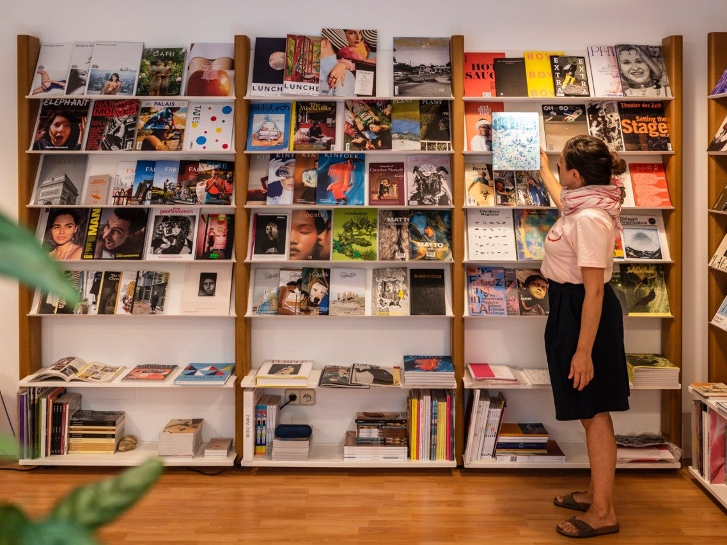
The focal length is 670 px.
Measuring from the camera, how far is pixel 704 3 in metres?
3.40

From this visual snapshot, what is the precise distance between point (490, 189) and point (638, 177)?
77 cm

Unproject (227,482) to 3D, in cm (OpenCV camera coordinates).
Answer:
(-68, 105, 336)

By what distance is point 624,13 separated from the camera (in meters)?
3.42

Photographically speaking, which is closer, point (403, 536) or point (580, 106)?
point (403, 536)

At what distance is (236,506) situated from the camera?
10.1 ft

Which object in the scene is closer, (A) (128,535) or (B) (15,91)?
(A) (128,535)

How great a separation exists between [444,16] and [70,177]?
213cm

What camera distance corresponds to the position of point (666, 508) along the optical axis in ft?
9.95

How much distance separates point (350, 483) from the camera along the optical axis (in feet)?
10.9

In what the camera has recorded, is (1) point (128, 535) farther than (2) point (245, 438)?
No

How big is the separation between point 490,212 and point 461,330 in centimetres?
64

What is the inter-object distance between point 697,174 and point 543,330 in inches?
44.6

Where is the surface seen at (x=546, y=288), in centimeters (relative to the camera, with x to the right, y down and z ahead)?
(95, 8, 347)

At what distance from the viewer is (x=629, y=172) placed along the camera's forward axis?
3.47 meters

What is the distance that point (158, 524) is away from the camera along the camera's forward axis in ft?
9.64

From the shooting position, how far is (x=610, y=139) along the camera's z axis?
11.1 ft

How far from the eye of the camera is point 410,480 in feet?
11.0

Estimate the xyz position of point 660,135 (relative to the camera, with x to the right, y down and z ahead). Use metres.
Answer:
(1.51, -0.70, 3.38)

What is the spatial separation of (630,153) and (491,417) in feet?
4.92

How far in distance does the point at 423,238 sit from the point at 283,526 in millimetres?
1549
